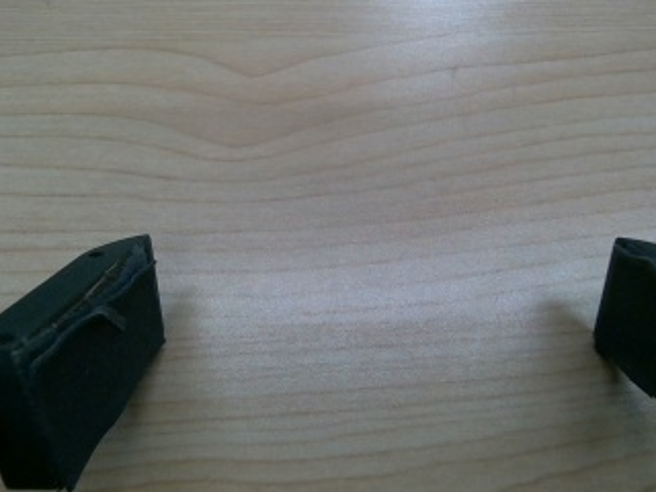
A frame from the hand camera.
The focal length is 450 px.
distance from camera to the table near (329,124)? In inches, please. 4.7 inches
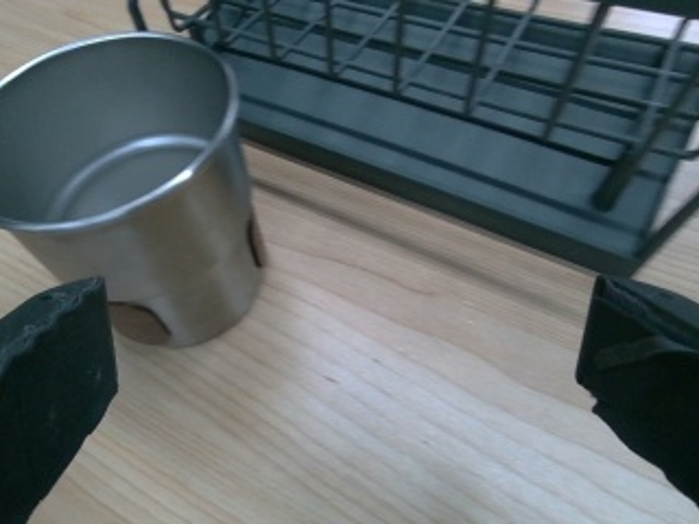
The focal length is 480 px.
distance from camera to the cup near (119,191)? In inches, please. 6.3 inches
